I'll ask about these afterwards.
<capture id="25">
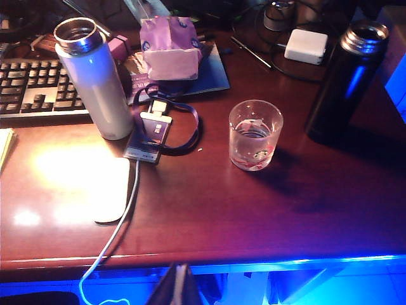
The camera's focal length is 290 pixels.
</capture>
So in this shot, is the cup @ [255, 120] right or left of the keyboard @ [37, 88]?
Right.

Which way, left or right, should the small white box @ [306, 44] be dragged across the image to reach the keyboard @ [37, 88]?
Left.

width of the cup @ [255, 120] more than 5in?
No.

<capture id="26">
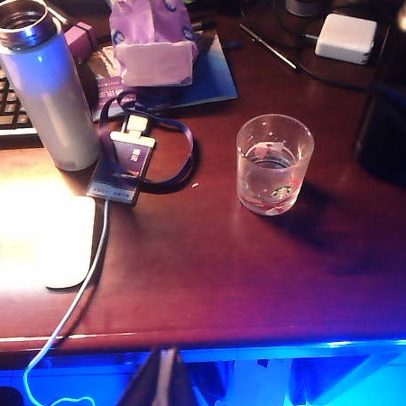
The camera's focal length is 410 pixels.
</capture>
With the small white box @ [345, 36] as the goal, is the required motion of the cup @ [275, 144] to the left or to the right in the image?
Right.

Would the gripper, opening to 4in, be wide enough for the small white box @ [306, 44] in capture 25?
Yes.

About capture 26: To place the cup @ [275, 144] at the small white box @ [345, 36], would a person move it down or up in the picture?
Up.

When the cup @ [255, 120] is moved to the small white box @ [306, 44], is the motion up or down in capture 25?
Up.

